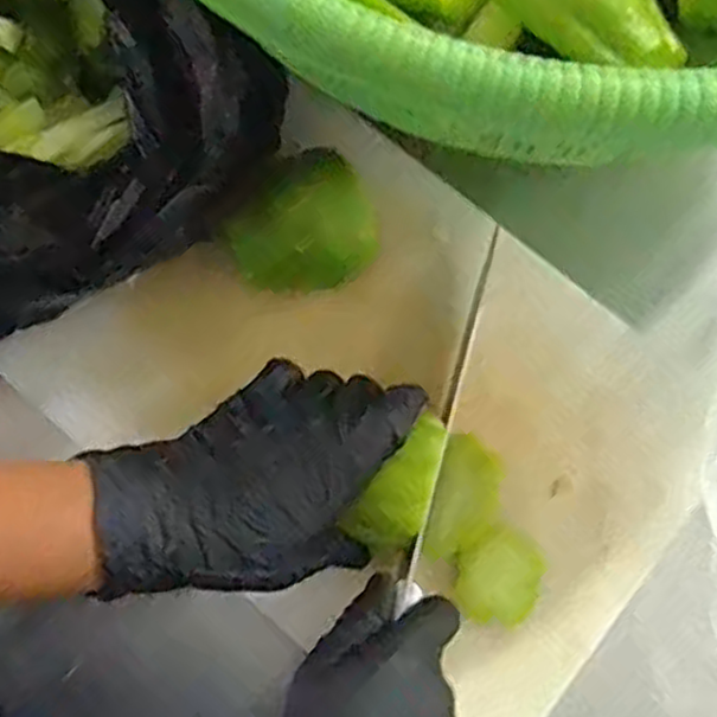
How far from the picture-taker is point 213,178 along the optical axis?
410 mm

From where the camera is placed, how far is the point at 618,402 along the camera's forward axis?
473mm

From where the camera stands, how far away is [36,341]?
473mm

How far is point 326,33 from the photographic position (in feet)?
0.90

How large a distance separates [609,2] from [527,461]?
249 mm

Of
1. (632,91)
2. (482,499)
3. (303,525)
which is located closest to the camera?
(632,91)

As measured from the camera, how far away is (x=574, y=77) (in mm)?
268

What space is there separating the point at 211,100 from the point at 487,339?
0.660ft

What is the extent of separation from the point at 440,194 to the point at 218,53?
15.8cm

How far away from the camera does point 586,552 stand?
46.2 cm

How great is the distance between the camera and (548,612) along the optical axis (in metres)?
0.46

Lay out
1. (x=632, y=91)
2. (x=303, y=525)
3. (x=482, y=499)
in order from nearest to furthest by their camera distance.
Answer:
(x=632, y=91) → (x=303, y=525) → (x=482, y=499)

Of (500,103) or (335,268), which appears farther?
(335,268)

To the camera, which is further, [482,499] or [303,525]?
[482,499]

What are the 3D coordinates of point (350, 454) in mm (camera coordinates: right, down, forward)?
(-4, 45, 405)

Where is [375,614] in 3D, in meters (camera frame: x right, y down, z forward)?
(0.008, 0.120, 0.407)

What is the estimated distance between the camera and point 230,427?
1.313 feet

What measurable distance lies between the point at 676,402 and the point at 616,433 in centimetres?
3.6

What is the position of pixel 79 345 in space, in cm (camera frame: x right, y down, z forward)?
(-15.4, -0.8, 47.8)

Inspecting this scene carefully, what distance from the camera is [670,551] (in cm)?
46.9

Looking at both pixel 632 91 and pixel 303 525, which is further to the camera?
pixel 303 525

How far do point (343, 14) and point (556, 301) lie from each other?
25.5 cm

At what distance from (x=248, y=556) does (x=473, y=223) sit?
0.23 meters
